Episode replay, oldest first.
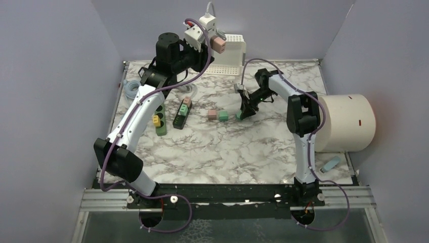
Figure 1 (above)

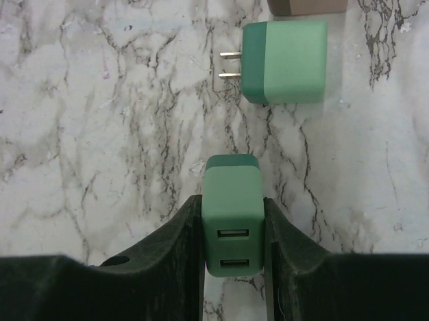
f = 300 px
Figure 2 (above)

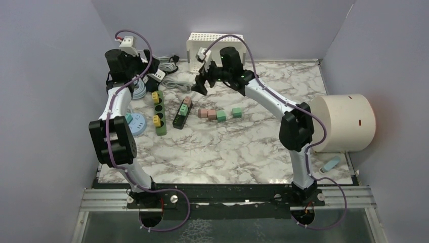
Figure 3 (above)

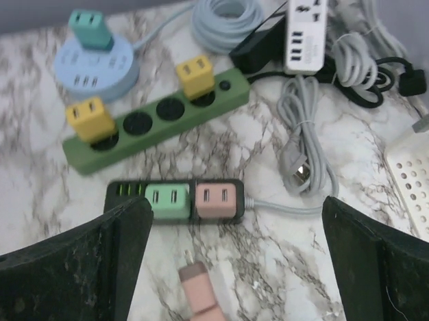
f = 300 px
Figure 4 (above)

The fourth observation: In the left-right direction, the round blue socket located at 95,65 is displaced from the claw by 203 mm left.
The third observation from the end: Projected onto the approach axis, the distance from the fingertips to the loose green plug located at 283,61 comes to 60 mm.
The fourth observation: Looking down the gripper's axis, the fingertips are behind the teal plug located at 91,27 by 300 mm.
